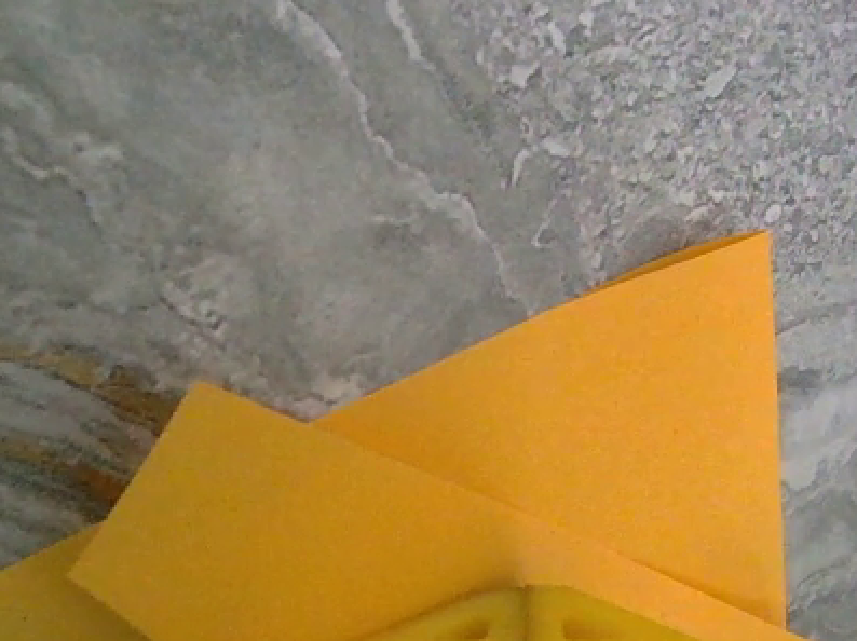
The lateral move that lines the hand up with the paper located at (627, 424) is 1.2 centimetres right.
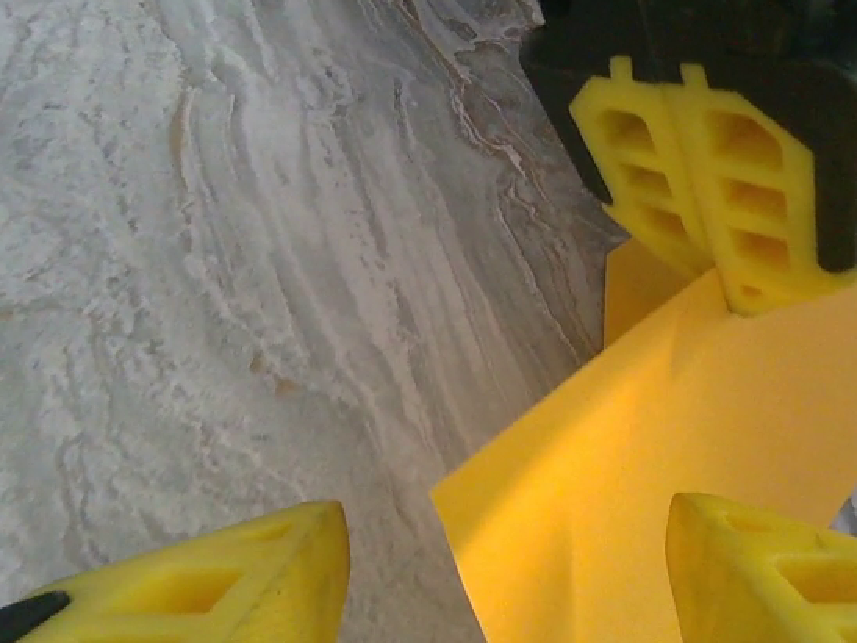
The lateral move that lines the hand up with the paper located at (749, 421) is 5.1 centimetres right.
